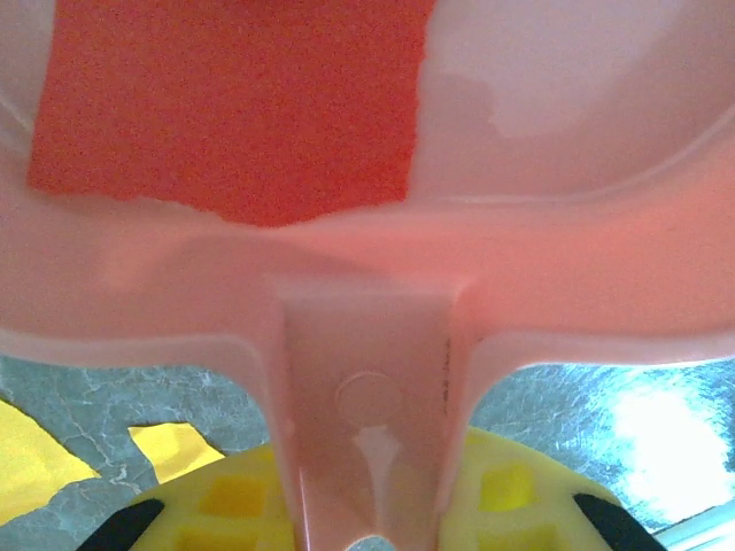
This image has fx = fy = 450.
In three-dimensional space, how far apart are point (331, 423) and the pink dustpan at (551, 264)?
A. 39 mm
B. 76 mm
A
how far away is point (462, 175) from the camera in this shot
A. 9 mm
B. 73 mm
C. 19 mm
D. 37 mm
B
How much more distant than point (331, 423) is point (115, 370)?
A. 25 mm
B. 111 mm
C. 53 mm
C
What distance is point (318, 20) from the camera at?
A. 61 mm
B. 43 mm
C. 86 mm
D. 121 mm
A
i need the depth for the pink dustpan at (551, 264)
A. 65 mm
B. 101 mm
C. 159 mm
A
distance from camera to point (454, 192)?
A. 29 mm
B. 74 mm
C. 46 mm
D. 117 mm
B
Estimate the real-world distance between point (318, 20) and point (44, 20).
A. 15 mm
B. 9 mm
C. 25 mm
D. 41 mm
D
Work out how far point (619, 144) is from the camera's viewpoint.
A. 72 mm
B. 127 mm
A
